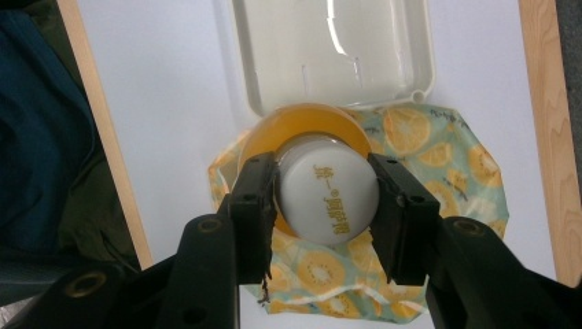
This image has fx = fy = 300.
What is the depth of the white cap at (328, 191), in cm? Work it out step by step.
Physical size ≈ 3.0 cm
Endpoints: (279, 191), (378, 191)
Apparent size = 378 - 279 = 99 px
Depth = focal length × physical size / apparent size = 300 × 3.0 / 99 = 9.1 cm
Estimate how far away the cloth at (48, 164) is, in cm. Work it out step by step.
Physical size ≈ 26.8 cm
Endpoints: (48, 47), (48, 252)
Apparent size = 252 - 47 = 205 px
Depth = focal length × physical size / apparent size = 300 × 26.8 / 205 = 39.2 cm
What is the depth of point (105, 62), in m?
0.31
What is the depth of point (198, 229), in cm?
7.0
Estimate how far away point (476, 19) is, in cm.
35.8
